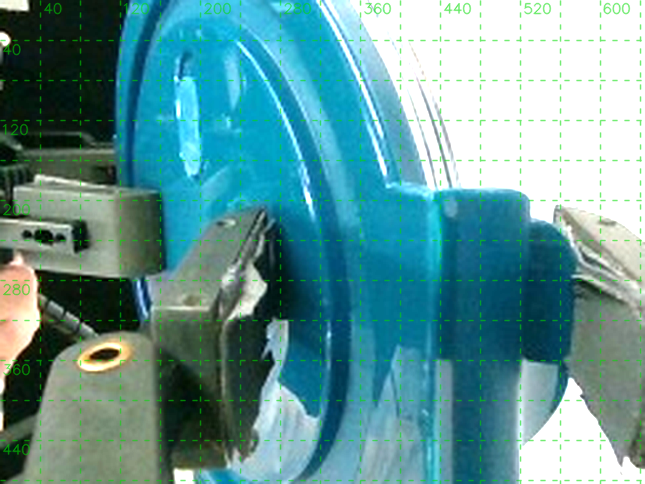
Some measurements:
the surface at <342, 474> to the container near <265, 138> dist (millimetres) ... 60
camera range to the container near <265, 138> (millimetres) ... 102
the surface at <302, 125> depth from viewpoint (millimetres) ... 91
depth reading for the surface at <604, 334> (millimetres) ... 77
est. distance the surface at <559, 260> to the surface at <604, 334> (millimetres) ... 12
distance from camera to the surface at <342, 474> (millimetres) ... 100
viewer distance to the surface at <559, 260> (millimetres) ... 83
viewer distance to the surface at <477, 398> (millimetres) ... 77
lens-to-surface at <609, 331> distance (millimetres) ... 76
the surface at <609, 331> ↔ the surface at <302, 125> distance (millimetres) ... 54
